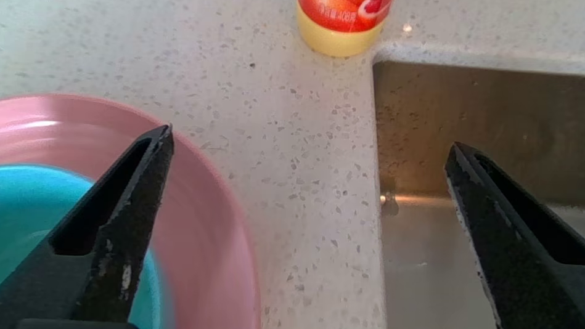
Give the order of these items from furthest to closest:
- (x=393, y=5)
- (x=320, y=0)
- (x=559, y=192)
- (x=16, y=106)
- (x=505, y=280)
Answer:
(x=559, y=192), (x=393, y=5), (x=320, y=0), (x=16, y=106), (x=505, y=280)

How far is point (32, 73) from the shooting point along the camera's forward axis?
22.7 centimetres

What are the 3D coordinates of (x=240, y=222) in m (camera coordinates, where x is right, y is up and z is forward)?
(-0.022, -0.024, 0.166)

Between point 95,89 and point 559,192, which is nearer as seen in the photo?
point 95,89

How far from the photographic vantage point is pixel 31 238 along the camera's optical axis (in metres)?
0.168

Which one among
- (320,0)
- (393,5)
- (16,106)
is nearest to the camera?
(16,106)

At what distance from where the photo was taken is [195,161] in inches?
6.93

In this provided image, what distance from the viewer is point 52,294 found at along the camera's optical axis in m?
0.067

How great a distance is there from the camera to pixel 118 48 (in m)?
0.240

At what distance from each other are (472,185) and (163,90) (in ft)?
0.569

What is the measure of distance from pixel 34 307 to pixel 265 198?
13.5 cm

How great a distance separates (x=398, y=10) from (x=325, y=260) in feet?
0.600

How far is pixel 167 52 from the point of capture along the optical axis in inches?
9.34

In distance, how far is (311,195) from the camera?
0.199 m

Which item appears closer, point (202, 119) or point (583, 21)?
point (202, 119)

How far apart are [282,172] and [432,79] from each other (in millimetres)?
148

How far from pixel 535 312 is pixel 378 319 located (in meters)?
0.101

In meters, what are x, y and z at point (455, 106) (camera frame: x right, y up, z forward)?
(0.124, 0.045, 0.312)

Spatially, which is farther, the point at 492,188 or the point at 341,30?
the point at 341,30

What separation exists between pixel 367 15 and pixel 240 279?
0.500 ft

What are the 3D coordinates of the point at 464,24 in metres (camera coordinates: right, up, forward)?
(0.115, 0.094, 0.273)

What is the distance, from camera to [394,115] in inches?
12.56

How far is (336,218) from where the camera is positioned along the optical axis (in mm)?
194
